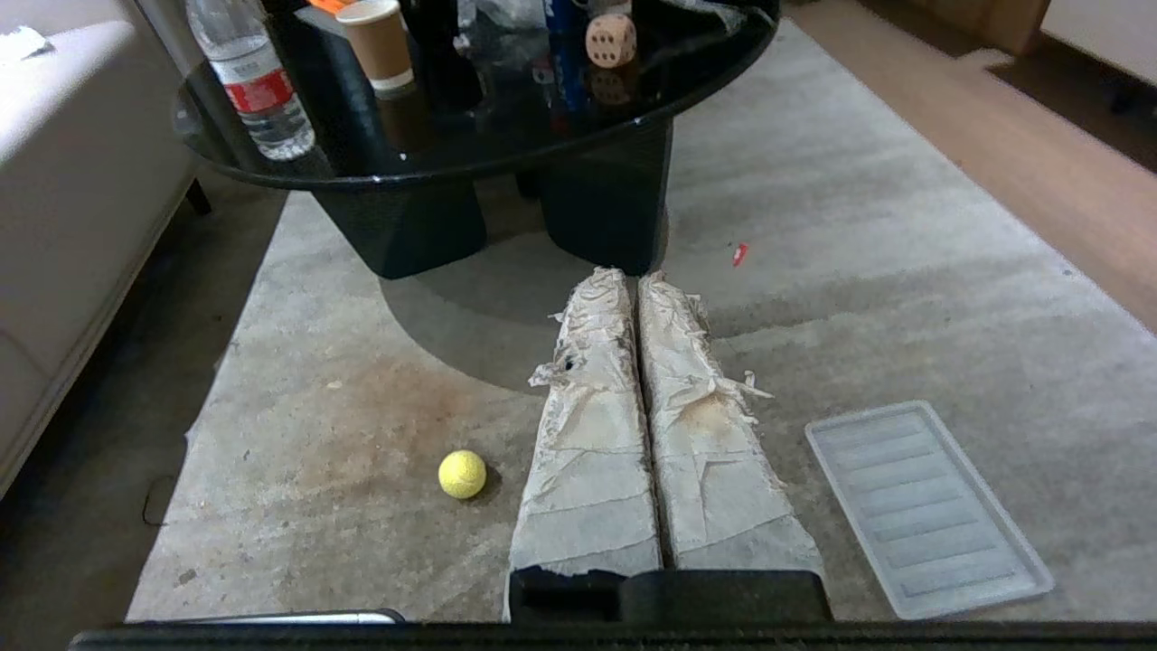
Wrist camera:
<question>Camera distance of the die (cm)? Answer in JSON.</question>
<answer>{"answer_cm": 72.1}</answer>
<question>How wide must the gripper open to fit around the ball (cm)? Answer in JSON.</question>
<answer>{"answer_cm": 6.9}</answer>
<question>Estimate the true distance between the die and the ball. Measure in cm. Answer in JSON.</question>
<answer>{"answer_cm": 59.8}</answer>
